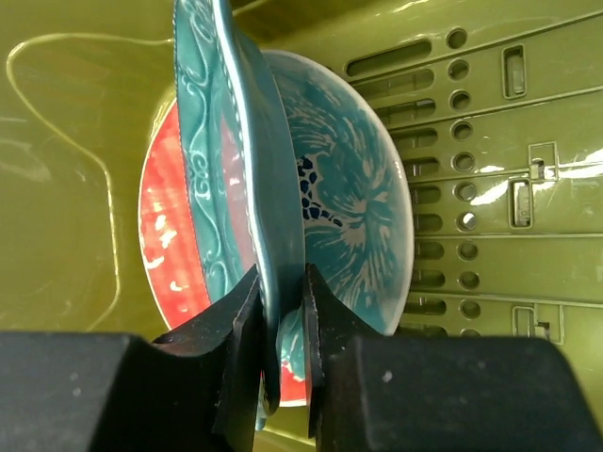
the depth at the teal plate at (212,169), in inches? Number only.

6.7

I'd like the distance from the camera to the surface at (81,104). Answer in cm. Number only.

25.3

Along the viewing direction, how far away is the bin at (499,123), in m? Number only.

0.183

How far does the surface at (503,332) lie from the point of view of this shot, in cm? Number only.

19.1

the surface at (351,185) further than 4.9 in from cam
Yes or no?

Yes

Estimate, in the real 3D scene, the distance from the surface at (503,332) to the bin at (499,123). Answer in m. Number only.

0.107

